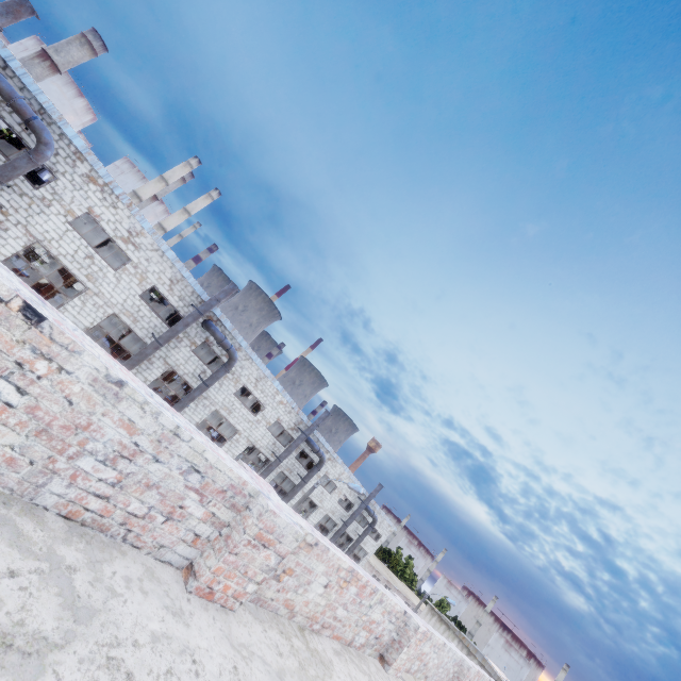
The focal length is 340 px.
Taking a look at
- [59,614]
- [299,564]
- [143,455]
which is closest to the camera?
[59,614]

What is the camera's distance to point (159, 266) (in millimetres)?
19156

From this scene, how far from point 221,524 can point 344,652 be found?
3.09m

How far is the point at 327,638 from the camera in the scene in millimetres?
4172

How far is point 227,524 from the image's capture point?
2773mm

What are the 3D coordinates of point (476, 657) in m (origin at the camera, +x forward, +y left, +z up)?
(44.41, -17.69, -41.28)

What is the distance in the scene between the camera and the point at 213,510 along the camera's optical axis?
265cm

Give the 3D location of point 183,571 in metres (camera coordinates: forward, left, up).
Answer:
(2.64, 1.22, -1.79)

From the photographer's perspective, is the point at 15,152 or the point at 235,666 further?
the point at 15,152

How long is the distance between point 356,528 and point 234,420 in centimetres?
2244

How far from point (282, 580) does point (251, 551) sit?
0.95 m

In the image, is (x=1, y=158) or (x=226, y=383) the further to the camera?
(x=226, y=383)

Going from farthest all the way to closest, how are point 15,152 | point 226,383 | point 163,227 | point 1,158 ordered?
point 163,227 → point 15,152 → point 226,383 → point 1,158

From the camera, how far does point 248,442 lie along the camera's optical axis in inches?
1035

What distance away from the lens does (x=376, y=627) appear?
16.1 feet

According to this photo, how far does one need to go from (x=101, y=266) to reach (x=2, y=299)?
19.7m

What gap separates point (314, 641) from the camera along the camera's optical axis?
12.5 ft

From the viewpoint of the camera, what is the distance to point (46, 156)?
1443 cm

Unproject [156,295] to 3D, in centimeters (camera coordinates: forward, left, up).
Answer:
(7912, 4265, 1051)

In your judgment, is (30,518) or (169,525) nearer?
(30,518)

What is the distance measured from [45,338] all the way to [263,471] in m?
27.5

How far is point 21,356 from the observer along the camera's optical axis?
1.70m

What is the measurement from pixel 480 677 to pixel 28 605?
13.0m
